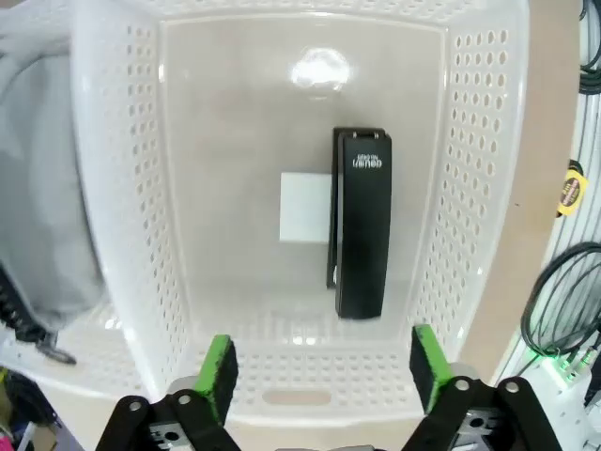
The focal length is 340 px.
Between pixel 224,320 and the white label at 305,208, the one that lies farther from the camera is pixel 224,320.
Relative to the camera, pixel 518,191 sits at a depth of 0.234m.
Pixel 297,95 lies at roughly 0.200m from the camera.
